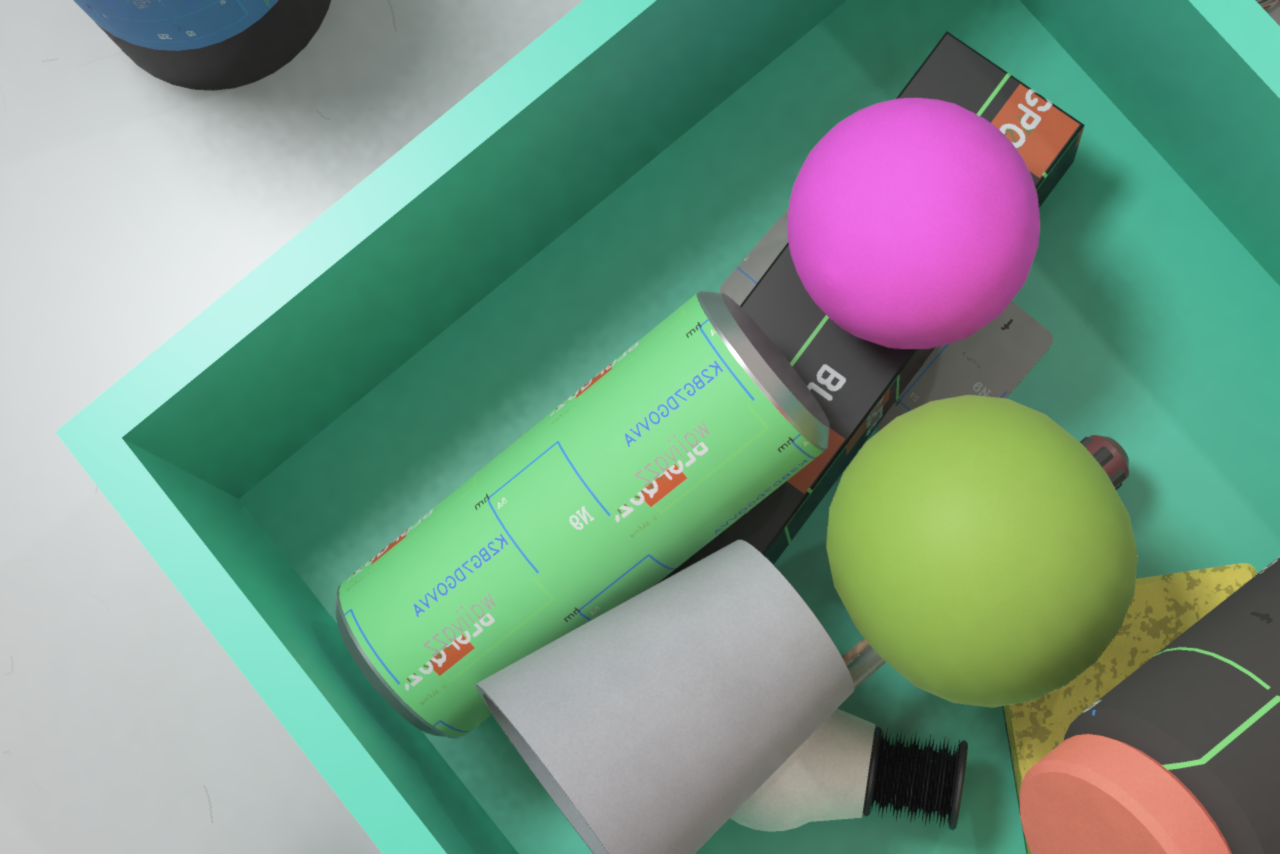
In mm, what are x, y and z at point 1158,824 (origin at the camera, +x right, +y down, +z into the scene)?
(116, 89, 551)

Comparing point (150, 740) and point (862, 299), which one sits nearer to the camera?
point (862, 299)

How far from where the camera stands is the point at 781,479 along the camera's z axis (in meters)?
0.638

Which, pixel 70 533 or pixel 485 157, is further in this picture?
pixel 70 533

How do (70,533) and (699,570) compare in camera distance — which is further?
(70,533)

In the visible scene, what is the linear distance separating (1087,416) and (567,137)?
0.175 metres

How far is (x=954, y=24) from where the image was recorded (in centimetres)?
73.8

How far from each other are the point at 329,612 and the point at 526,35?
18.6 cm

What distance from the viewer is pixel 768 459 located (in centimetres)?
62.8

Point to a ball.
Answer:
(913, 223)

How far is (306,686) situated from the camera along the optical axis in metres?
0.605

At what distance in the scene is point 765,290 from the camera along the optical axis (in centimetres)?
68.9

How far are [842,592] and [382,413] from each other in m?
0.176

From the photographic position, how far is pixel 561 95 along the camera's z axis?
2.085 feet

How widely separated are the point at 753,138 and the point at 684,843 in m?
0.229

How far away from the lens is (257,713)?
727 millimetres

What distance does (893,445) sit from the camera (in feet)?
2.022

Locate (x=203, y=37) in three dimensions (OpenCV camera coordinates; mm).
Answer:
(-127, -113, 713)
